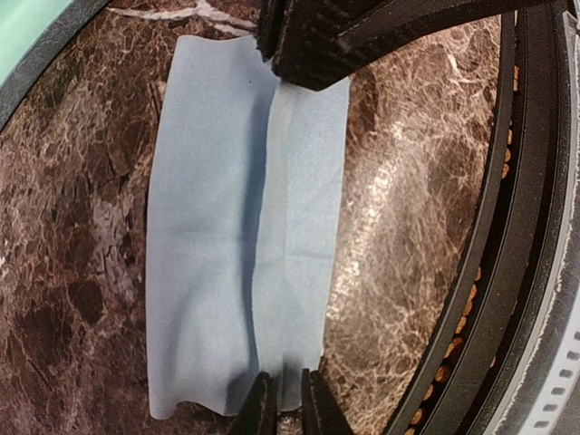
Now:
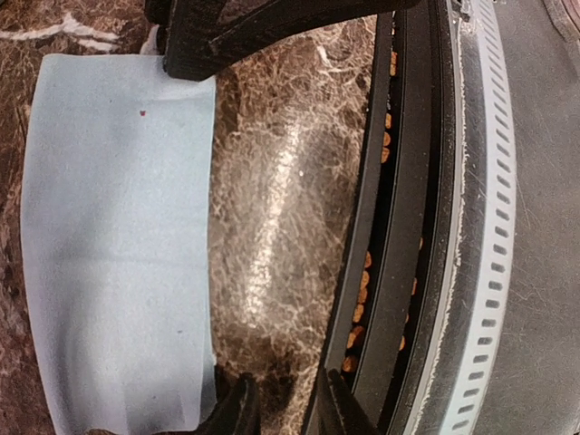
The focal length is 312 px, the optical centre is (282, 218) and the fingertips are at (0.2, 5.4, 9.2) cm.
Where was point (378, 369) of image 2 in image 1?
[467, 383]
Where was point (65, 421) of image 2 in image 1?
[162, 389]
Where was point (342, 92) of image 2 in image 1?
[470, 104]
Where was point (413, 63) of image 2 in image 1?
[534, 80]
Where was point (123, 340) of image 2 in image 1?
[240, 319]
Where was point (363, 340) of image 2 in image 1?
[460, 352]
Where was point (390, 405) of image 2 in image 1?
[467, 423]
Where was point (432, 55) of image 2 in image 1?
[551, 73]
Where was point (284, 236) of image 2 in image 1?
[408, 239]
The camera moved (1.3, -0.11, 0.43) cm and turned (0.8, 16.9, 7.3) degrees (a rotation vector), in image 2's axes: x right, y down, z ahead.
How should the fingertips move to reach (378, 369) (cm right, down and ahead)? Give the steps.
Same point in image 1: (467, 383)
Lens distortion: too large to triangulate
Depth ≈ 12.1 cm
Right of the camera ≈ 4.2 cm
Down from the camera ≈ 6.6 cm
From the fingertips = (right, down, depth) - fingertips = (4.2, 6.6, 12.1) - (0.2, 5.4, 9.2) = (4.0, 1.2, 2.9) cm
Would closing now pinch that exact spot? no
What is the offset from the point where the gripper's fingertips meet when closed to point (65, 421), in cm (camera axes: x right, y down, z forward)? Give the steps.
Same point in image 1: (162, 389)
Lens distortion: too large to triangulate
Depth ≈ 7.7 cm
Right of the camera ≈ -7.9 cm
Down from the camera ≈ 7.3 cm
From the fingertips = (right, down, depth) - fingertips = (-7.9, 7.3, 7.7) - (0.2, 5.4, 9.2) = (-8.1, 1.9, -1.5) cm
Would closing now pinch that exact spot? no
